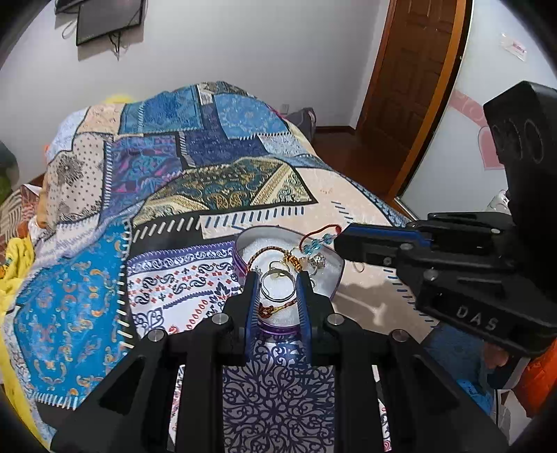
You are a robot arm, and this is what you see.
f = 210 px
Which one is more distant from the lens: the brown wooden door seen at 415,86 or pixel 257,245?

brown wooden door seen at 415,86

How much further away from here is pixel 383,117 than the heart-shaped tin seen at 334,274, in centimetres? Roughly is fine. Leave out the unit.

142

What distance separates the heart-shaped tin seen at 334,274 from pixel 383,117, in centimetres? Roughly is fine. Leave out the unit.

195

Can you tell me which is farther away, pixel 172,311 or pixel 186,349?

pixel 172,311

How far from the camera would you say pixel 442,130 is, in centimetres? Roughly is fine. Leave out the unit.

77

From this vantage point, how far off is pixel 105,214, in centimetres? Roughly is fine. Leave out the unit.

30

Measure the brown wooden door seen at 415,86 to pixel 257,245, straight line. (in centimetres) Roughly is fine. Leave out the unit.

186

Tell me how far into the scene pixel 408,260 sits, measured from the camera. (in centimetres) Roughly is fine. Leave out the unit.

9

